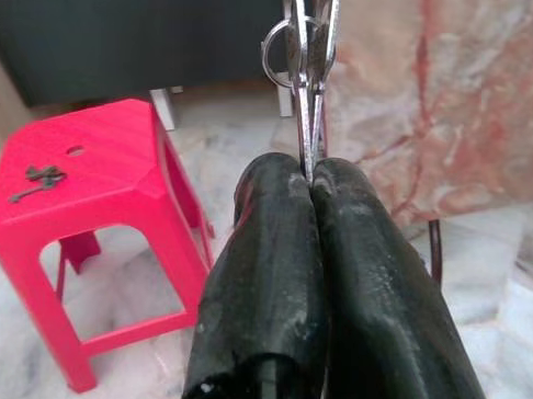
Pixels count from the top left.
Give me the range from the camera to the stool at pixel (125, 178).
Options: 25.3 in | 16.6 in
25.3 in
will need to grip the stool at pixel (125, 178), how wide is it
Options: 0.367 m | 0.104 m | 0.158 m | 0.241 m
0.367 m
